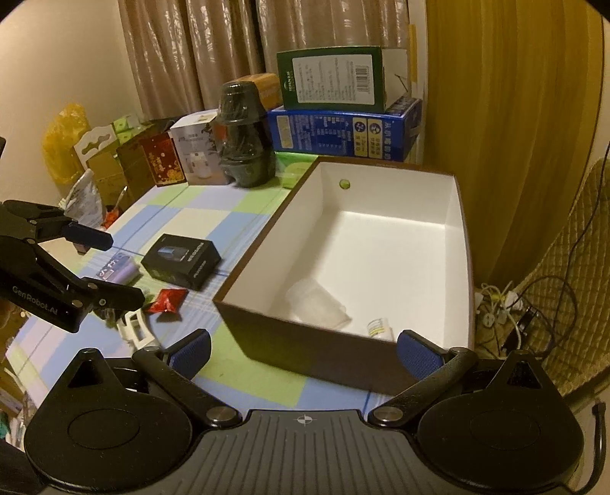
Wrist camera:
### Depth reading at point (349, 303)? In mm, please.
About 395mm.

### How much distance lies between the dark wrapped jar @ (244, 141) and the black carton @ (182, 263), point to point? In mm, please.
About 320mm.

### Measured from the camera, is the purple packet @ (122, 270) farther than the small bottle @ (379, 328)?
Yes.

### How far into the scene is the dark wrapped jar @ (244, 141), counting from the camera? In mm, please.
About 593mm.

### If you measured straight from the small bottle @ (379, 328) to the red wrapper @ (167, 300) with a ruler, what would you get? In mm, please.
About 314mm.

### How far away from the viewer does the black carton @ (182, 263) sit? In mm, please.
About 443mm.

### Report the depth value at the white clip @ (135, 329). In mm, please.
About 372mm.

